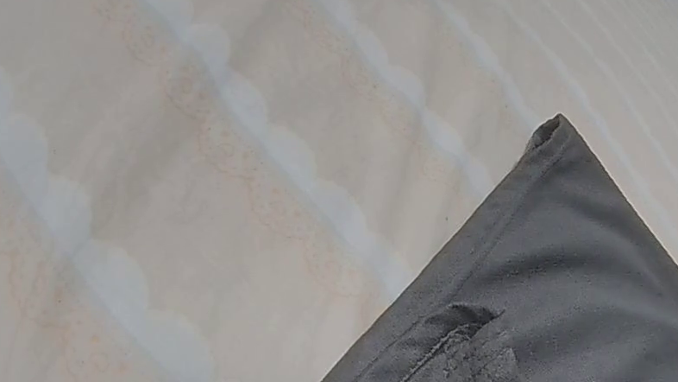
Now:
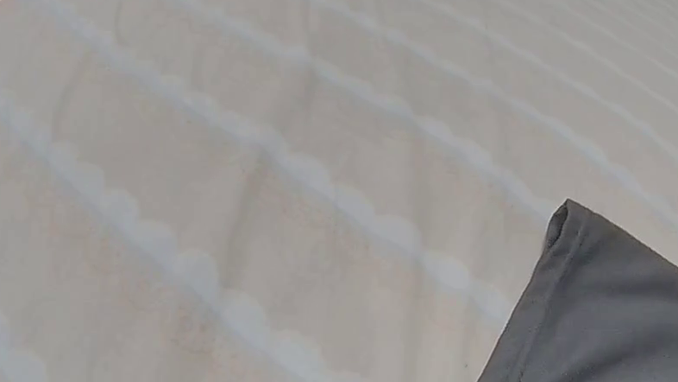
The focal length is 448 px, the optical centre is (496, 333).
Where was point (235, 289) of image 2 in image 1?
[242, 75]
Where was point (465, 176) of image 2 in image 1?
[471, 65]
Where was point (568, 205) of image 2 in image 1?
[559, 119]
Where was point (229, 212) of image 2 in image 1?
[250, 7]
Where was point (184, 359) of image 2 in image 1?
[172, 119]
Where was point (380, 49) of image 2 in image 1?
out of view
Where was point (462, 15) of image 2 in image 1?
out of view
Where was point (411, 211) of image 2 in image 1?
[421, 72]
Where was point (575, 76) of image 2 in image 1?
[576, 28]
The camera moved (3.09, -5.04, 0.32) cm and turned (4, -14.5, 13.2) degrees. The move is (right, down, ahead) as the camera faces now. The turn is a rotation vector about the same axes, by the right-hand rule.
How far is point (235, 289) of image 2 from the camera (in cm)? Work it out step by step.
Same point in image 1: (242, 75)
Lens distortion: too large to triangulate
Depth ≈ 17.0 cm
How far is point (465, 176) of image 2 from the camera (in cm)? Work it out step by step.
Same point in image 1: (471, 65)
Lens distortion: too large to triangulate
Depth ≈ 24.3 cm
